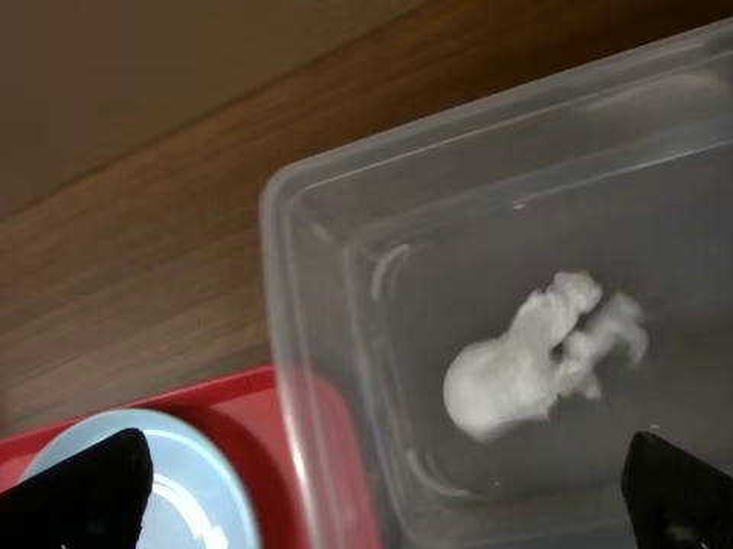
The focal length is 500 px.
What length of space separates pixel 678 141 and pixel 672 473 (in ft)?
0.81

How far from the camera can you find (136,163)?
0.38 metres

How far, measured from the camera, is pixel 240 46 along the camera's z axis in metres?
0.33

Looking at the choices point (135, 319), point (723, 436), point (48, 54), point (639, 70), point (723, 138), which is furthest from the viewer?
point (135, 319)

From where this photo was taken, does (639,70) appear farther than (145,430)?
No

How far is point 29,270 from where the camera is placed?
0.39 meters

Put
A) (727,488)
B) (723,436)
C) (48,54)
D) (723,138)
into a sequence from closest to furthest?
(727,488), (723,436), (723,138), (48,54)

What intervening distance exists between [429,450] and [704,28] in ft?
0.77

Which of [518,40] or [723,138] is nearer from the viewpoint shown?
[723,138]

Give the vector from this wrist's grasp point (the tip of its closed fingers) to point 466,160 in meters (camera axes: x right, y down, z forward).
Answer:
(0.039, -0.083, 0.115)

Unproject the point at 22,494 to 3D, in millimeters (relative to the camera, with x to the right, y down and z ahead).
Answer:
(-46, 30, 68)

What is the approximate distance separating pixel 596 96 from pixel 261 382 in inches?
9.27

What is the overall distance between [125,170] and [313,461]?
29.3 centimetres

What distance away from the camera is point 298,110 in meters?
0.35

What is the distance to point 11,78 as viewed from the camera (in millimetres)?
298

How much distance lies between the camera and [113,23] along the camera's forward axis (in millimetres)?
285

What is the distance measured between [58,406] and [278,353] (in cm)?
24.4

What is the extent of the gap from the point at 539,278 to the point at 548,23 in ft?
0.56

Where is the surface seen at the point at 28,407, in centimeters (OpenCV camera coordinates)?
(-24.2, 9.6, 36.2)

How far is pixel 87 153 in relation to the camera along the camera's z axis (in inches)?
14.68

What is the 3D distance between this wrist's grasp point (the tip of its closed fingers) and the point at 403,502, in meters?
0.20

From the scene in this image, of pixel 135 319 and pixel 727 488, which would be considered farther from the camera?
pixel 135 319

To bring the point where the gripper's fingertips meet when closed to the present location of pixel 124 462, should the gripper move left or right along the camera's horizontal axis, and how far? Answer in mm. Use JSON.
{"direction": "left", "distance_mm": 46}

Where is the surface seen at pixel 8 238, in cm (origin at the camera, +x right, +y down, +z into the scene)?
(-28.5, -2.9, 40.3)

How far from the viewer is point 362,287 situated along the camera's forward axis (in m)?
0.30

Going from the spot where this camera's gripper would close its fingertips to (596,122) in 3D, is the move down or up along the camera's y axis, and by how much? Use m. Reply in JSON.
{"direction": "up", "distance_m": 0.098}

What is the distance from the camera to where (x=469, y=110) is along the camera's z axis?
0.20 meters
